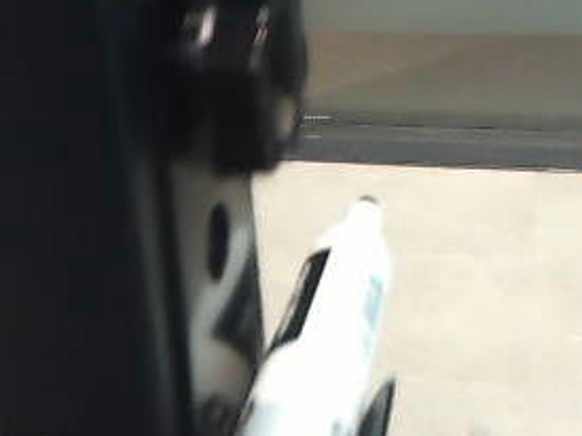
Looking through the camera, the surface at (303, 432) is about 0.109 meters away.
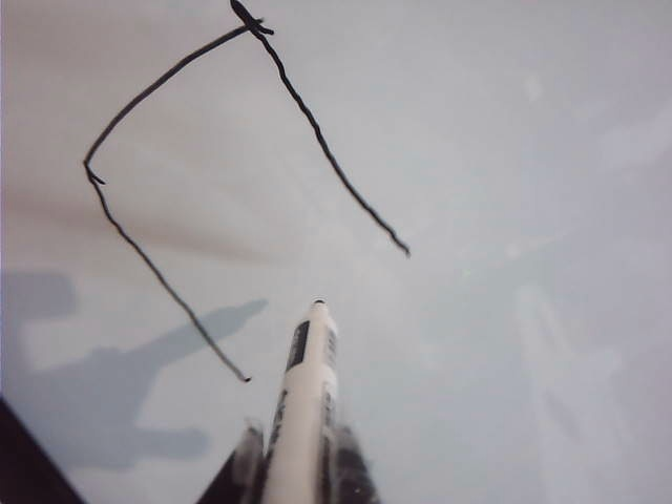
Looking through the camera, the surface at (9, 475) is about 0.300 meters away.
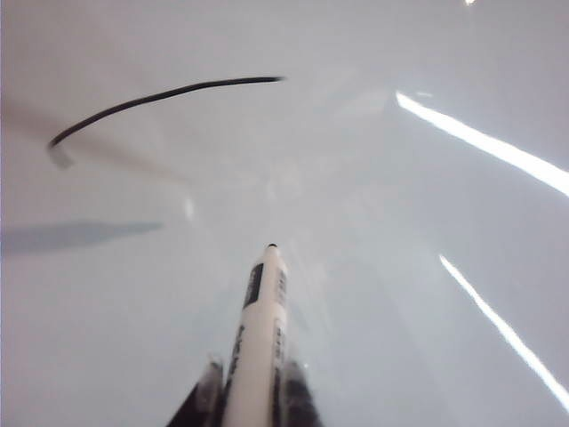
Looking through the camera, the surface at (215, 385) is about 0.086 meters away.
